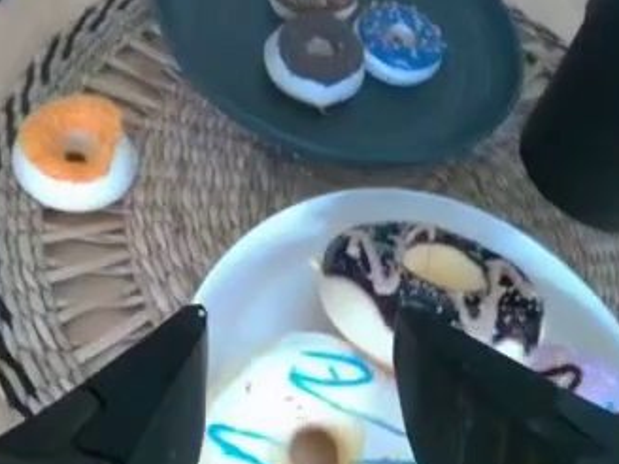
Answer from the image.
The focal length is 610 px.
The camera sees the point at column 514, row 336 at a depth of 20.4 cm.
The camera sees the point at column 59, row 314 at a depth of 22.9 cm.
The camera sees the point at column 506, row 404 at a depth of 7.4 cm.
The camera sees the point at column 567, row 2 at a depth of 43.3 cm.
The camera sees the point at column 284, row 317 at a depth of 24.6 cm.
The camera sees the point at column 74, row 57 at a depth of 29.0 cm.
